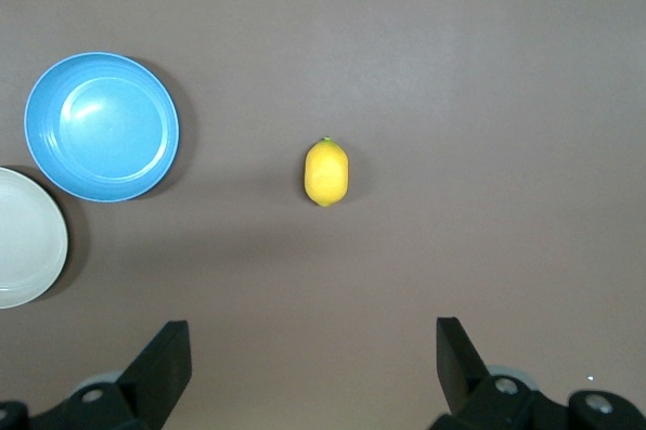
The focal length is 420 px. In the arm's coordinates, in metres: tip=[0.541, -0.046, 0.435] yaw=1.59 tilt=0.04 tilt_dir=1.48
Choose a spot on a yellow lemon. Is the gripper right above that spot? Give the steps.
Yellow lemon: at (325, 173)
Where the gripper would land: (318, 182)
Error right in the picture ≈ 0.008 m
Error up in the picture ≈ 0.012 m
Picture right, in the arm's axes = (cos(yaw), sin(yaw)) = (cos(1.59), sin(1.59)) = (-0.019, 1.000)
Picture up, in the arm's axes = (-sin(yaw), cos(yaw)) = (-1.000, -0.019)
Move = error right × picture right + error up × picture up = 0.008 × (-0.019, 1.000) + 0.012 × (-1.000, -0.019) = (-0.012, 0.008) m
Goal = tip + move = (0.541, -0.046) + (-0.012, 0.008) = (0.529, -0.038) m
Distance to move = √((-0.012)² + 0.008²) = 0.014 m
Lined up (within 0.02 m)? 0.014 < 0.02, so yes
